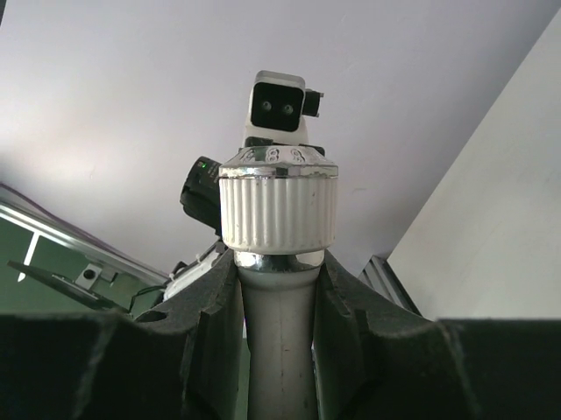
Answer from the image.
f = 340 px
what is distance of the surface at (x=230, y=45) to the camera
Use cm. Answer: 68.0 centimeters.
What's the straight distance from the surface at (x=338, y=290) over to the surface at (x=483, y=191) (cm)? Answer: About 55.9 centimeters.
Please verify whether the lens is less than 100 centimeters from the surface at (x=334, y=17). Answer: yes
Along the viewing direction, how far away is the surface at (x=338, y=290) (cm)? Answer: Roughly 9.1 centimeters from the viewpoint.
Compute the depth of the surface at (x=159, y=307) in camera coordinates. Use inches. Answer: The surface at (x=159, y=307) sits about 3.1 inches away.
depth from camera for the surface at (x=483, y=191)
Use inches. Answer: Around 21.8 inches.
